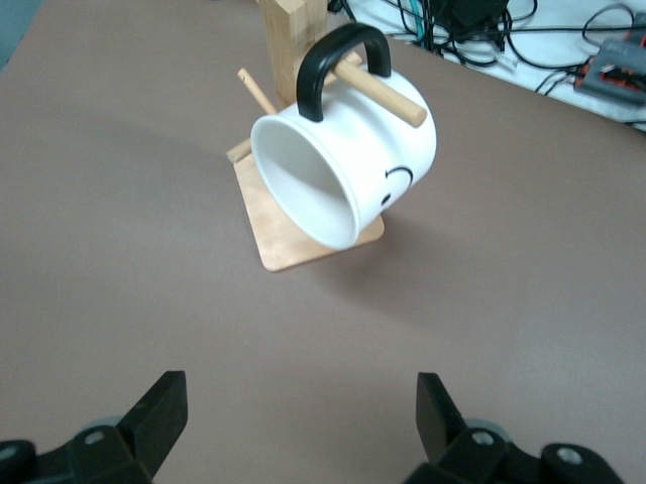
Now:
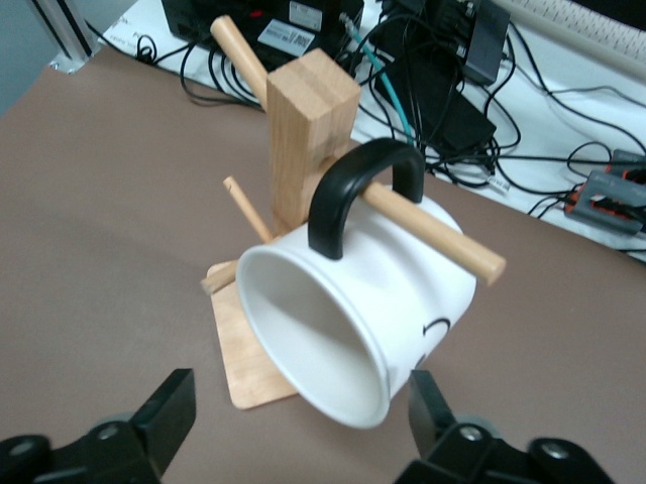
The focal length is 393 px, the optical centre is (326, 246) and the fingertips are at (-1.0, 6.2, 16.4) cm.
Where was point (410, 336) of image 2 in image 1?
[375, 178]
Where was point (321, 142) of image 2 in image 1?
[301, 30]
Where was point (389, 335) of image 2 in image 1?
[357, 176]
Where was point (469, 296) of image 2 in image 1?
[431, 154]
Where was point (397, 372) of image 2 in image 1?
[365, 206]
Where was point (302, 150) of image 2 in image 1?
[287, 38]
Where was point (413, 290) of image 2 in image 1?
[378, 144]
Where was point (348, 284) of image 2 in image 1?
[327, 139]
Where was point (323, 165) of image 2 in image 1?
[305, 49]
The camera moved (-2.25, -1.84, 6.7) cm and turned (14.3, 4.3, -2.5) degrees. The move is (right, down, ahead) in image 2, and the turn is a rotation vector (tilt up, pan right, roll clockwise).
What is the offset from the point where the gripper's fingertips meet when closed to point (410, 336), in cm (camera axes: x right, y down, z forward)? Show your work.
Same point in image 1: (375, 178)
Lens distortion: small
With the camera's turn undone = (375, 178) rotated by (-14.3, -4.3, 2.5) degrees = (345, 278)
Disparity in x = 345 - 410 = -65 px
Pixels from centre = 345 - 326 = 19 px
Depth = (focal length · move right - pixels from centre · move ahead) / disparity = (393 · (-2.25) - 19 · 6.7) / (-65) = (-884.25 - 127.3) / (-65) = -1011.55 / (-65) = 15.6 cm
Right of the camera = (x - centre x) · depth / focal length = (410 - 326) · 15.6 / 393 = 3.3 cm
Down from the camera = (y - centre y) · depth / focal length = (336 - 246) · 15.6 / 393 = 3.6 cm
Offset = (right, down, depth) - fingertips = (3.3, 3.6, 15.6) - (-1.0, 6.2, 16.4) = (4.3, -2.6, -0.8) cm
Is that point where the fingertips would close? no
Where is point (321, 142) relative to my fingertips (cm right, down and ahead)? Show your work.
Same point in image 1: (301, 30)
Lens distortion: small
With the camera's turn undone = (301, 30) rotated by (-14.3, -4.3, 2.5) degrees = (281, 142)
Disparity in x = 281 - 321 = -40 px
Pixels from centre = 281 - 326 = -45 px
Depth = (focal length · move right - pixels from centre · move ahead) / disparity = (393 · (-2.25) - (-45) · 6.7) / (-40) = (-884.25 - (-301.5)) / (-40) = -582.75 / (-40) = 14.6 cm
Right of the camera = (x - centre x) · depth / focal length = (321 - 326) · 14.6 / 393 = -0.2 cm
Down from the camera = (y - centre y) · depth / focal length = (142 - 246) · 14.6 / 393 = -3.9 cm
Offset = (right, down, depth) - fingertips = (-0.2, -3.9, 14.6) - (-1.0, 6.2, 16.4) = (0.8, -10.1, -1.8) cm
Is that point where the fingertips would close? no
